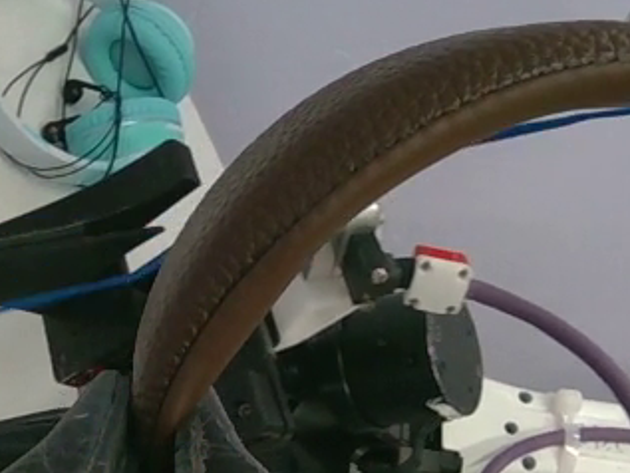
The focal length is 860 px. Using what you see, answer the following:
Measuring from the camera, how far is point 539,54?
0.403 ft

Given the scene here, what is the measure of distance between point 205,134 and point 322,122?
676 millimetres

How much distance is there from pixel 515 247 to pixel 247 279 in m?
0.703

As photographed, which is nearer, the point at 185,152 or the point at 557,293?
the point at 185,152

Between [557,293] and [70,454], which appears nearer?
[70,454]

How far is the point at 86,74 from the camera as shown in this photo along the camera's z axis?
0.649 meters

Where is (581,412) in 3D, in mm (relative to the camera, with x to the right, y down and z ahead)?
(135, 91, 461)

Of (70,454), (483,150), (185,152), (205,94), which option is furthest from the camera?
(205,94)

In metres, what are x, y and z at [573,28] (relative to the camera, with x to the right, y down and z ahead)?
(0.035, -0.028, 0.126)

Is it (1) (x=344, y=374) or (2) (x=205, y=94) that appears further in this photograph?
(2) (x=205, y=94)

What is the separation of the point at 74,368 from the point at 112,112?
281 mm

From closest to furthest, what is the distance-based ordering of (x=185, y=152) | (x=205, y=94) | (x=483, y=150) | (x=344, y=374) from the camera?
(x=185, y=152) < (x=344, y=374) < (x=483, y=150) < (x=205, y=94)

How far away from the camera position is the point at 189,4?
31.59 inches

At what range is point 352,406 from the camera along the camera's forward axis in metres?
0.363

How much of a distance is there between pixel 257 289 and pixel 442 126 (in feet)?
0.107

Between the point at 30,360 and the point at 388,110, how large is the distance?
1.552ft

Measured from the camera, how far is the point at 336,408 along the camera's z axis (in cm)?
36.9

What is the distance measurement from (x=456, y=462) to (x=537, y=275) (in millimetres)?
400

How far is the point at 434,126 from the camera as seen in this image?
11.8cm

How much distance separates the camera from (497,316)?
2.680 ft

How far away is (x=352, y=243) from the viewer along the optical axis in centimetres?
29.9

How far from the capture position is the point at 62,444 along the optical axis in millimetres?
102

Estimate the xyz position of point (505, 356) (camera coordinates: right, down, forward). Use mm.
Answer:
(174, 113, 829)
